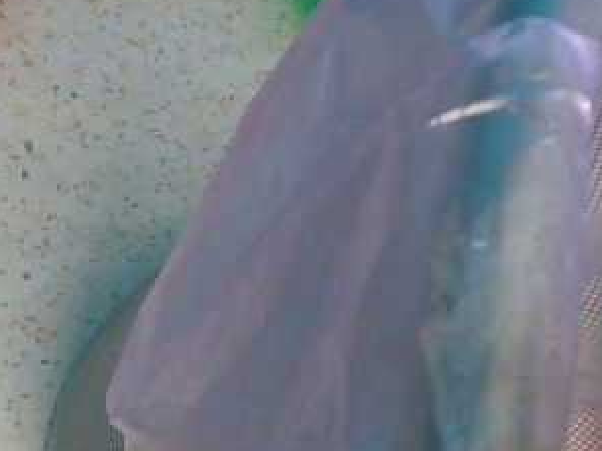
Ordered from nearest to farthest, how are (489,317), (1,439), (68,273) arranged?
(489,317), (1,439), (68,273)

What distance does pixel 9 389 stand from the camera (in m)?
0.30

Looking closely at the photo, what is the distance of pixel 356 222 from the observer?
7.2 centimetres

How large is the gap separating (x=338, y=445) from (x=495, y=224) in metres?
0.02

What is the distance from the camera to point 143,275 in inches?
13.01

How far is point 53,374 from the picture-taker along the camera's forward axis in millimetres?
306

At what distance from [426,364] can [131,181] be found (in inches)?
11.18

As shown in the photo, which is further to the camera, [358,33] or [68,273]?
[68,273]

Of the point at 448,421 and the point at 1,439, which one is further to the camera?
the point at 1,439

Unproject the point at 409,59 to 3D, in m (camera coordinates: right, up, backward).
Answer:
(0.010, 0.015, -0.073)

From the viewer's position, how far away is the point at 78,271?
1.046ft

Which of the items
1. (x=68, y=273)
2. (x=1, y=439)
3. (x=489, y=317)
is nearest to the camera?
(x=489, y=317)

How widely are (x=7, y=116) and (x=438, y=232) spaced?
0.29 metres

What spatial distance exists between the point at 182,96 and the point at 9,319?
121mm

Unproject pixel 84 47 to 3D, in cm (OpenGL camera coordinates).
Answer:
(-9.1, 7.5, -34.1)

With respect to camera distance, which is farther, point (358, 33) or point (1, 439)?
point (1, 439)

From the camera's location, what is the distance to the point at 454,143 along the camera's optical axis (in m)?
0.07

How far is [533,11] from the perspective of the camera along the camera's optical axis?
0.07 m

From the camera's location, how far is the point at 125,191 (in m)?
0.34

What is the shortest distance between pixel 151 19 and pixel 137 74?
0.093 feet

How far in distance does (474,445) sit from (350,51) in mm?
39

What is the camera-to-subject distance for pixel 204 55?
1.202 ft

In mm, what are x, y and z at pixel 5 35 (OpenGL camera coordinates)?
(-119, 77, -326)
